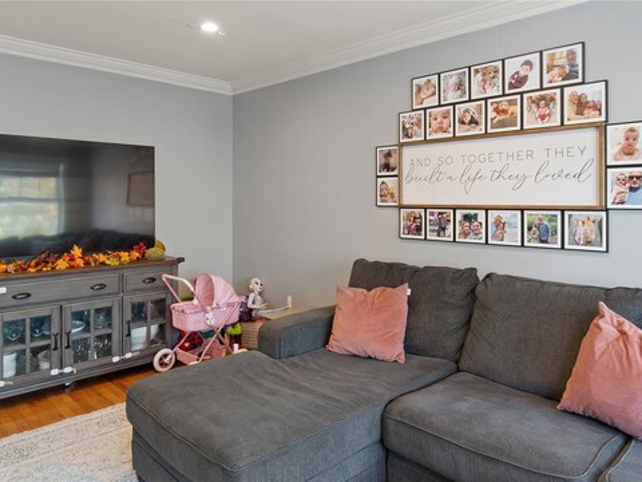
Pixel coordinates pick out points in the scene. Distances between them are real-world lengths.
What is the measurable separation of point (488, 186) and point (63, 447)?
9.18ft

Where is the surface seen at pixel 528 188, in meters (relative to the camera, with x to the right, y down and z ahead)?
(1.16, -0.30, 2.69)

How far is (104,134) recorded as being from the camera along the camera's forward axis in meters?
4.06

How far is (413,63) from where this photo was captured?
3.24 meters

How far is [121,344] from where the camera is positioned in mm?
3727

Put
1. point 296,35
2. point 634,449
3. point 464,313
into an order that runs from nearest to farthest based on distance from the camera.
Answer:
point 634,449 → point 464,313 → point 296,35

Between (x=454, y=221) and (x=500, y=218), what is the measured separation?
0.31 m

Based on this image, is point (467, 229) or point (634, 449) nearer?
point (634, 449)

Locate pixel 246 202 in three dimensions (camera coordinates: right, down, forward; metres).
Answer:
(-0.70, -0.36, 4.70)

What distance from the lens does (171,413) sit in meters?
2.04

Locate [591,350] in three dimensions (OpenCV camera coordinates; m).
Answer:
(1.10, 0.44, 1.94)

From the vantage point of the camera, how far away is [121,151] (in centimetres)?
409

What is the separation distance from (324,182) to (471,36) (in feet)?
5.02

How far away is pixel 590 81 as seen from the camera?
245 cm

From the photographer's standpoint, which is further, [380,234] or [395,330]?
[380,234]

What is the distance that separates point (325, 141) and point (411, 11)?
49.6 inches

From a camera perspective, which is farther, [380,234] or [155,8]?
[380,234]

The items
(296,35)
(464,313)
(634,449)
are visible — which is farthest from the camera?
(296,35)

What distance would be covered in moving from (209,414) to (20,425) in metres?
1.80

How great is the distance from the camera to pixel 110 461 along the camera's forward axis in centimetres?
259

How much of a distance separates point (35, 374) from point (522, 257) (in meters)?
3.21

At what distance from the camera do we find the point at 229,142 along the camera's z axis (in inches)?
190

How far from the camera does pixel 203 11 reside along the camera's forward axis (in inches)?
116
